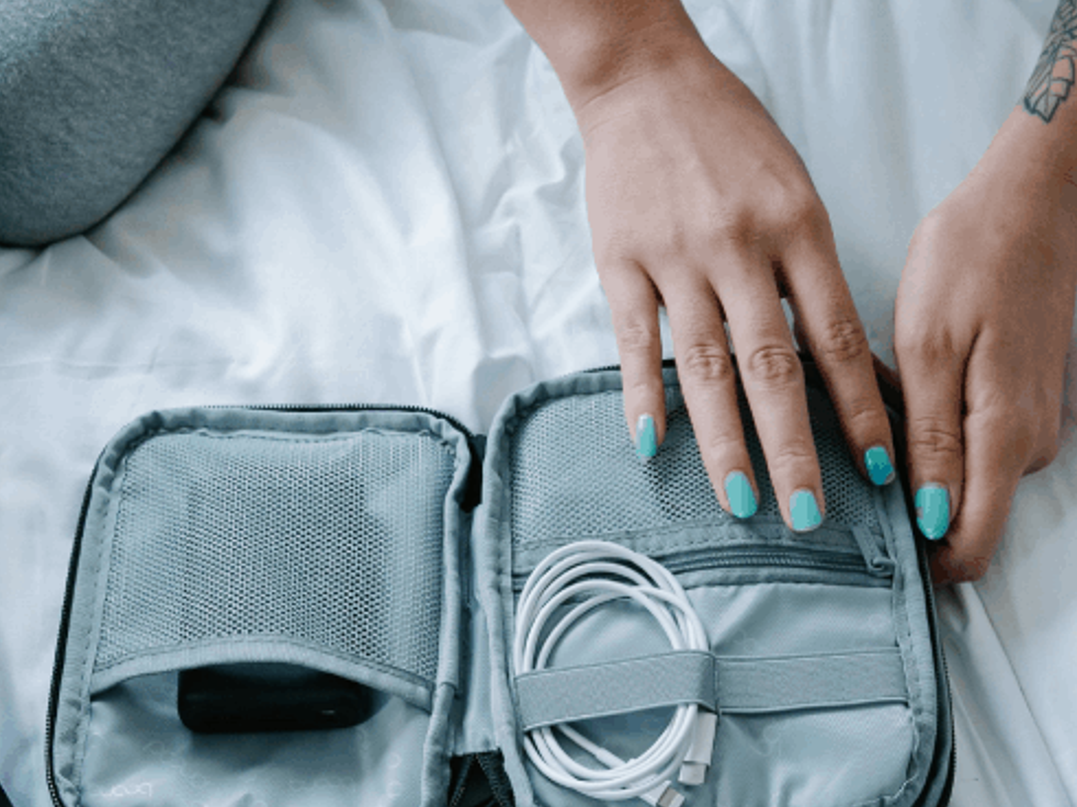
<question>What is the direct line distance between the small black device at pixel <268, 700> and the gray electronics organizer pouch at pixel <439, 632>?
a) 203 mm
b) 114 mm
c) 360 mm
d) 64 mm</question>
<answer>d)</answer>
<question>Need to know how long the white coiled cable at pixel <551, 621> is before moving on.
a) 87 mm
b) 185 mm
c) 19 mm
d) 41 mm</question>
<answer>a)</answer>
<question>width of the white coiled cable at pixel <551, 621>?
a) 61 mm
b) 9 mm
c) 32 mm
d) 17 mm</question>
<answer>a)</answer>
